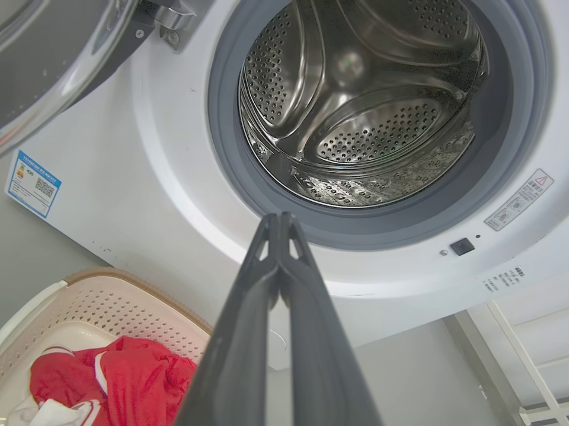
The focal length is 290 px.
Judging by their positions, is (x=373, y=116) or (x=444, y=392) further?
(x=444, y=392)

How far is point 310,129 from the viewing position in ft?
2.382

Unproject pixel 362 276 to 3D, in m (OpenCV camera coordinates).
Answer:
(0.116, 0.096, 0.442)

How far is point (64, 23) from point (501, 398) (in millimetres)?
1958

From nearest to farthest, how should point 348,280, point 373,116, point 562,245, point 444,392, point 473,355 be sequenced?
point 562,245 < point 348,280 < point 373,116 < point 444,392 < point 473,355

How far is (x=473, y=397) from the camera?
4.133 ft

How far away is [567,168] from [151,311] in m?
0.548

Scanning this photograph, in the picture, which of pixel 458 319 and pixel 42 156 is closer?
pixel 42 156

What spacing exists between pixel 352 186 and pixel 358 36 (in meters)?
0.329

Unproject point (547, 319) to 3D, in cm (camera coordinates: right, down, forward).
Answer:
(138.3, 56.2, 150.4)

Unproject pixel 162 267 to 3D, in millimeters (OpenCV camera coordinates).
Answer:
(-200, 89, 481)

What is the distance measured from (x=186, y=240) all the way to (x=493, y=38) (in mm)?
426

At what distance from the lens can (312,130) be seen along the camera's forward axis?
726mm

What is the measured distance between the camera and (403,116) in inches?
26.69

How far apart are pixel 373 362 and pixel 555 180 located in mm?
787

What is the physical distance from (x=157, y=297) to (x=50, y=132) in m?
0.257

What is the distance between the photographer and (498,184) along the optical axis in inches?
12.67

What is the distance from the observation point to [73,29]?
0.131 meters

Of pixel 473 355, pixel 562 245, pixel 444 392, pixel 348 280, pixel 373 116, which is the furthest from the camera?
pixel 473 355

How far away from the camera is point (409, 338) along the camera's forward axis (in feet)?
3.778

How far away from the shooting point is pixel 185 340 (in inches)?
18.05

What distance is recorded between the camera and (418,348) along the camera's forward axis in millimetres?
1170

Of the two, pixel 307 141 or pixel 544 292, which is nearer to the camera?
pixel 307 141
